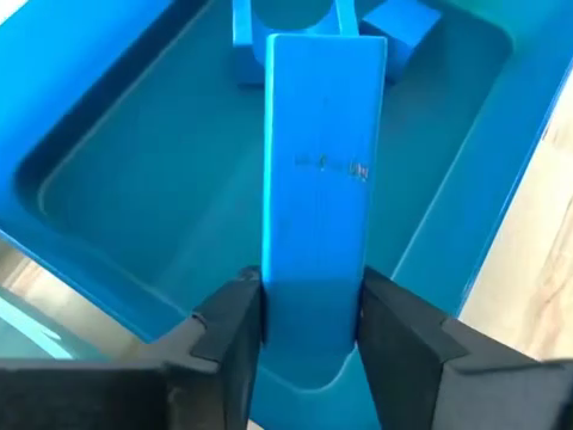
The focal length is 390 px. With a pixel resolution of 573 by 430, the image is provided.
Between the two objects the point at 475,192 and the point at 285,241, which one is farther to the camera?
the point at 475,192

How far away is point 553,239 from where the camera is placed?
0.613ft

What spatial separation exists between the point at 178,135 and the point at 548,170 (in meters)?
0.191

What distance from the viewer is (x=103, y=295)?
11.9 centimetres

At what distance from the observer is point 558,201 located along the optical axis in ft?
0.638

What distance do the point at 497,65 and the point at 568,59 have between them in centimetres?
8.2

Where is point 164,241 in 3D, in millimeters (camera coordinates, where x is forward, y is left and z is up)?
(178, 57, -13)

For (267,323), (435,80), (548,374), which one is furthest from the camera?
(435,80)

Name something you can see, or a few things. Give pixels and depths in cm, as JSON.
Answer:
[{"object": "blue bin", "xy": [71, 179], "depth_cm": 18.4}, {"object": "long blue bar", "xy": [324, 190], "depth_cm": 8.6}]

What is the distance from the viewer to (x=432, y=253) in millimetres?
161

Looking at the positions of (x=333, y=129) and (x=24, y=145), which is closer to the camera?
(x=333, y=129)

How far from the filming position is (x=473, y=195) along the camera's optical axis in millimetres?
158

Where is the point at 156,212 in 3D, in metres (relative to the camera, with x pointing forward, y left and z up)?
(0.182, 0.062, 0.001)

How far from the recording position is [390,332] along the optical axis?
0.076 m

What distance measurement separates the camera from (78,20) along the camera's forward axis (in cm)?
16.2

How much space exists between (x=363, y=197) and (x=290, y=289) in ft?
0.090

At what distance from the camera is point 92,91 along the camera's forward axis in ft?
0.610

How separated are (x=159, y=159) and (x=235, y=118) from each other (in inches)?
1.74
